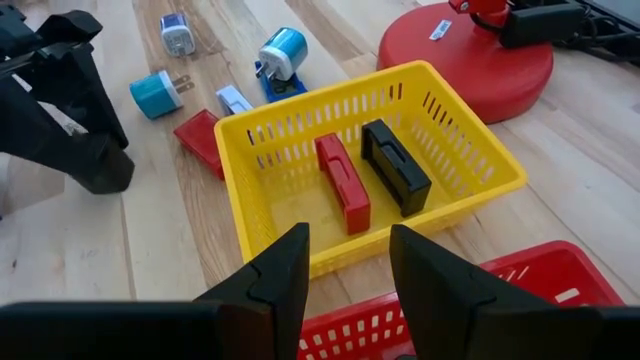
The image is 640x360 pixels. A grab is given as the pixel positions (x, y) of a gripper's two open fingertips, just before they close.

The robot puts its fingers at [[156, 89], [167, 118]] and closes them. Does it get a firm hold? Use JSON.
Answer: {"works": true}

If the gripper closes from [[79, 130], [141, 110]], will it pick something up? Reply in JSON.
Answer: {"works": false, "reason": "finger_hits_object"}

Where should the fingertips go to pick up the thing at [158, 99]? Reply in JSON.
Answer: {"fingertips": [[136, 113], [185, 91]]}

